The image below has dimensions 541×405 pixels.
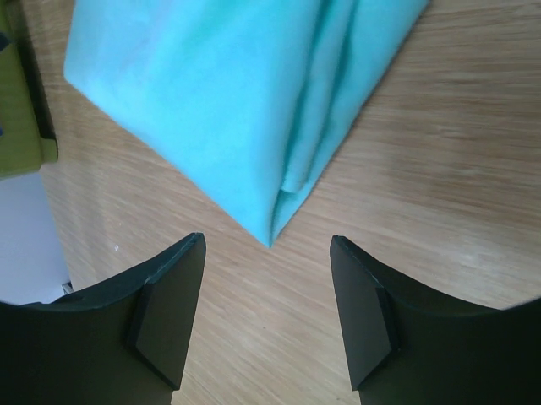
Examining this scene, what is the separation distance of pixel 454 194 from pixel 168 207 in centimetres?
27.1

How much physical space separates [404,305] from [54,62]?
53.6cm

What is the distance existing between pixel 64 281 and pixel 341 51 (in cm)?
92.9

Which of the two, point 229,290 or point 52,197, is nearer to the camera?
point 229,290

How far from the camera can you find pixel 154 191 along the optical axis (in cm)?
35.5

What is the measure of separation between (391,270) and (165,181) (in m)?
0.277

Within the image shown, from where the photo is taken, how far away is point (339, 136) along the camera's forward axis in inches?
7.01

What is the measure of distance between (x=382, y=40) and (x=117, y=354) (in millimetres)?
152

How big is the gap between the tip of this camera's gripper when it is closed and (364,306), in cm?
6.2

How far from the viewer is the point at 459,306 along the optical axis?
70 millimetres

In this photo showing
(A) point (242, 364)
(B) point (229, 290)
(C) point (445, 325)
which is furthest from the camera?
(A) point (242, 364)

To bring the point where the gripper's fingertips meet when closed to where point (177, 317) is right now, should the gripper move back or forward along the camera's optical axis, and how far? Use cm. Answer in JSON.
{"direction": "back", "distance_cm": 4.0}

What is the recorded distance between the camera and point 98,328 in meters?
0.060

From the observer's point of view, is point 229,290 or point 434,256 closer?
point 434,256

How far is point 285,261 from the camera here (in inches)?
9.72

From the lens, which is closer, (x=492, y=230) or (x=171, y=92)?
(x=492, y=230)

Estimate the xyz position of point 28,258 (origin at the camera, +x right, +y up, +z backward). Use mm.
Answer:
(-567, -132, -763)

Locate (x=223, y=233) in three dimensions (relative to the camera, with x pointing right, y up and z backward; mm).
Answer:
(-42, -27, -290)

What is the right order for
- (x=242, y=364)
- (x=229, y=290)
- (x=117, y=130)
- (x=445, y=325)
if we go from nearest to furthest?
(x=445, y=325) → (x=229, y=290) → (x=242, y=364) → (x=117, y=130)

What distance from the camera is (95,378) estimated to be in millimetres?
64

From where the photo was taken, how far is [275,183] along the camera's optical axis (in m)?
0.197

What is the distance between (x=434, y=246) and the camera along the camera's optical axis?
6.59 inches

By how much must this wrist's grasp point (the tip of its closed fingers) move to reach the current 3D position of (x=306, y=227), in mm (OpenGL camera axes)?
(26, 1, -73)

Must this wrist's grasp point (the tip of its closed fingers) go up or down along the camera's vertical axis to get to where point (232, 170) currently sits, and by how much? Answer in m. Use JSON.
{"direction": "up", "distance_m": 0.038}

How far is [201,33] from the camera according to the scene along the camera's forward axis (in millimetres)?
167

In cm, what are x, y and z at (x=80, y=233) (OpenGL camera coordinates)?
(-34.5, -5.6, -59.3)

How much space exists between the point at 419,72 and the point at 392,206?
0.067 metres
